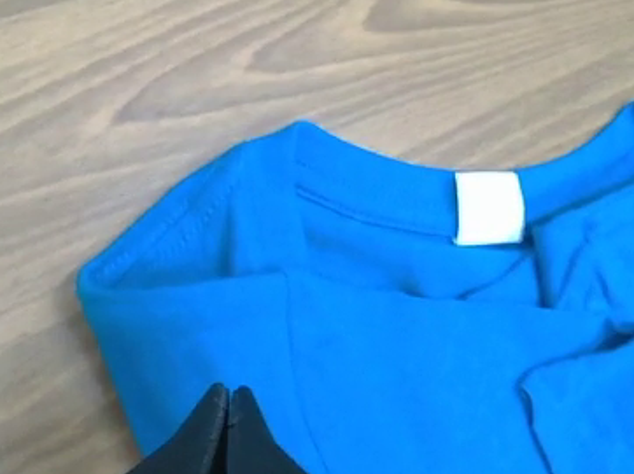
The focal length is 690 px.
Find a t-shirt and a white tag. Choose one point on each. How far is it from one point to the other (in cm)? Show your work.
T-shirt: pixel (554, 369), depth ≈ 23.0 cm
White tag: pixel (491, 200), depth ≈ 23.0 cm
Gap across the image ≈ 6.1 cm
Depth gap = 23.0 − 23.0 = 0.0 cm
Distance = √(gap across the image² + depth gap²) = √(6.1² + 0.0²) = 6.1 cm
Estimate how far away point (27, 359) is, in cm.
18.0
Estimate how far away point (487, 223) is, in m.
0.229
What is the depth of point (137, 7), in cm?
19.8
